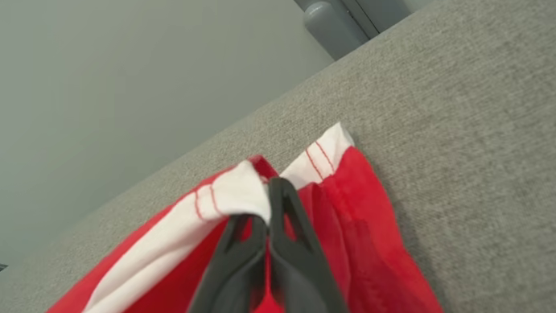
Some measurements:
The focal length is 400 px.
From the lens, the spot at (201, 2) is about 15.6 in away.
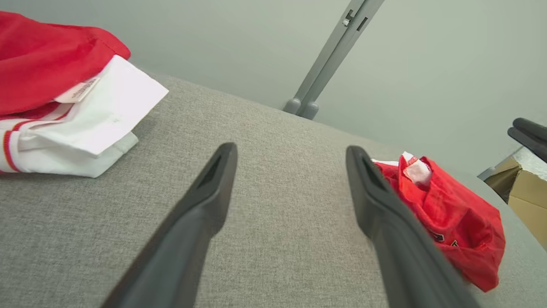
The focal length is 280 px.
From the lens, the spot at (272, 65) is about 23.0 in away.
